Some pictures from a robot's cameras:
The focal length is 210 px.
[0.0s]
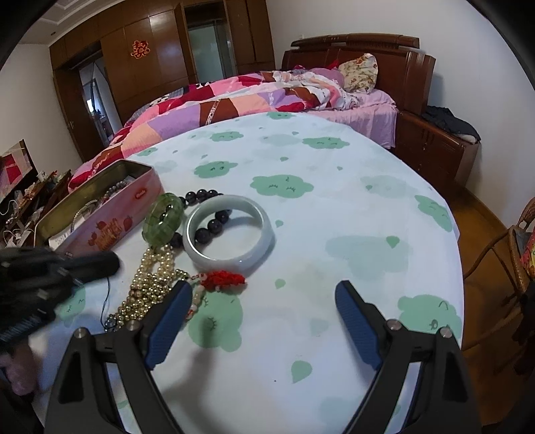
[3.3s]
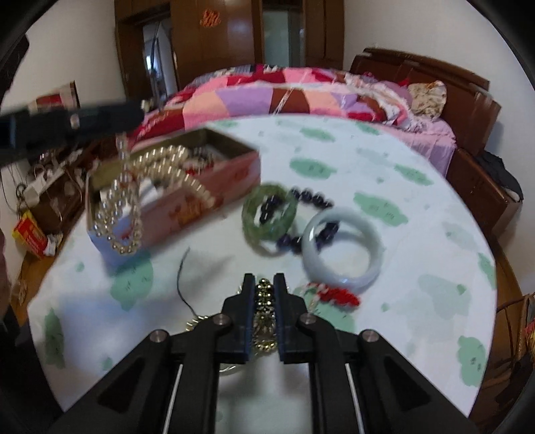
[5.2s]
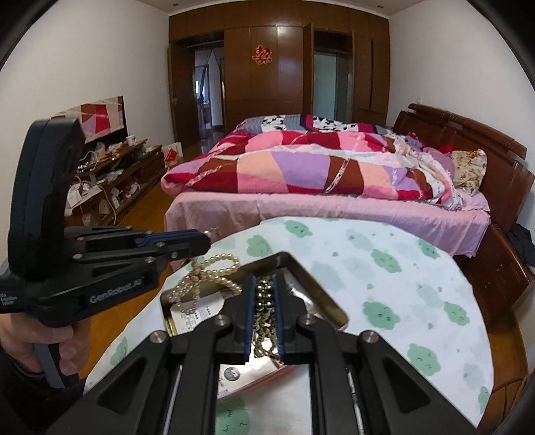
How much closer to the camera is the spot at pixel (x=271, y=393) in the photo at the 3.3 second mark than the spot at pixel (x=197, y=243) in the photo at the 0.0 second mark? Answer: 8.3 cm
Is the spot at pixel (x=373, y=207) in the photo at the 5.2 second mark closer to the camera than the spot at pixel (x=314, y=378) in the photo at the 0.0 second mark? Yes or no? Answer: No
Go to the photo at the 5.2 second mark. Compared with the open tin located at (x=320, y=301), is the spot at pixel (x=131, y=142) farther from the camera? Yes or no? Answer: Yes
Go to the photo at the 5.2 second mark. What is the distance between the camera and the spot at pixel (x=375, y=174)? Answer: 83.8 cm
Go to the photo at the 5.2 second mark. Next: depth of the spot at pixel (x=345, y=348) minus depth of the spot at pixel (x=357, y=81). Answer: -214.4 cm
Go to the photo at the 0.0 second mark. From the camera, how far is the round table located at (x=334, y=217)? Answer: 17.2 cm
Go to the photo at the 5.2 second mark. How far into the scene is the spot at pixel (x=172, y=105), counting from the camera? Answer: 263.7 cm
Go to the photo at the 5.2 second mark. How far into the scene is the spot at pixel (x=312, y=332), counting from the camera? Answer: 7.0 cm
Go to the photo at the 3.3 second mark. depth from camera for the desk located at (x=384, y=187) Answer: 22.9 cm
